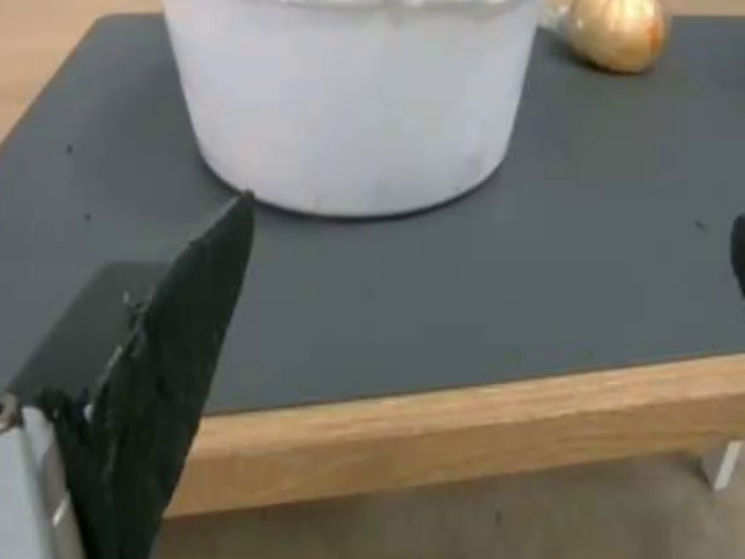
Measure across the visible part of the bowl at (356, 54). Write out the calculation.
Physical span ≈ 18.9 cm
Endpoints: (171, 46), (529, 62)
Span in pixels = √((529 − 171)² + (62 − 46)²) = 358 px
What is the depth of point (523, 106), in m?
0.453
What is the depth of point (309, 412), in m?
0.241
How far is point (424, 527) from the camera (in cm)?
116.4
